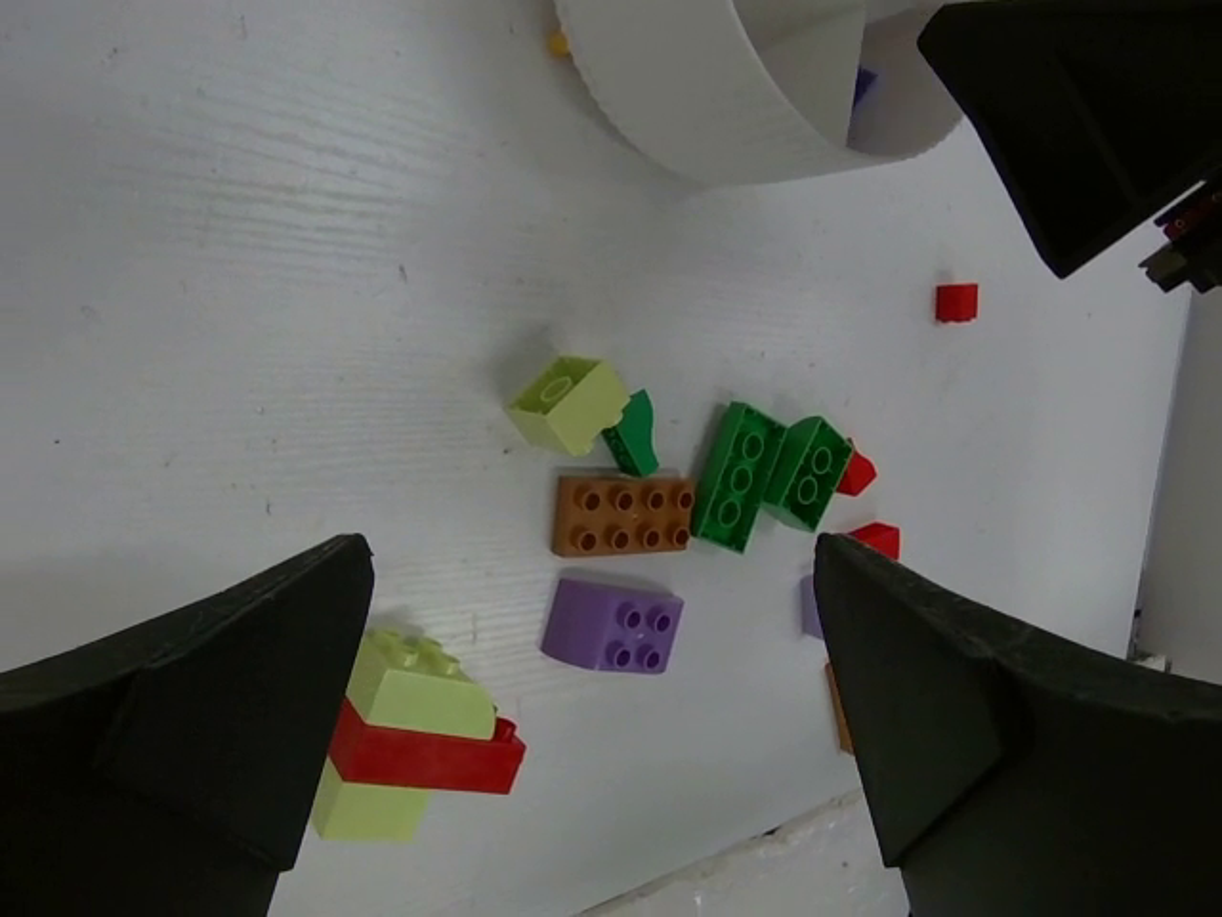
the purple brick seen at 604,629 real width	3.4 cm
the purple brick seen at 604,629 depth	30.0 cm
real length of the purple brick seen at 604,629	5.5 cm
the pale yellow-green brick seen at 405,686 range from camera	24.0 cm
